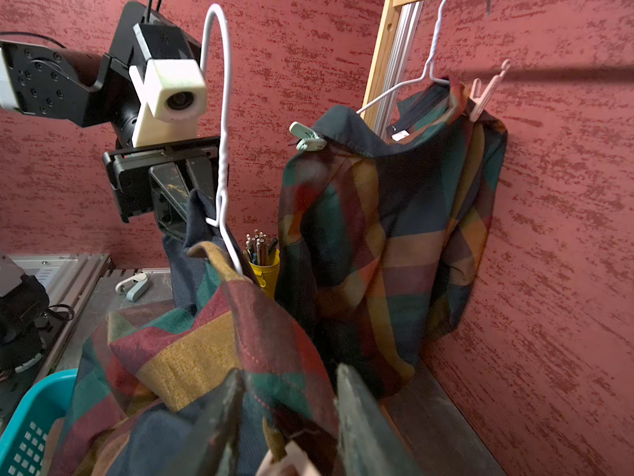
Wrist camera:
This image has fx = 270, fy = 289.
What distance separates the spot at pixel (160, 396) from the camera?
174 mm
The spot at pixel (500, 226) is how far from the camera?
484 mm
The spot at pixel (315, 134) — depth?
311 mm
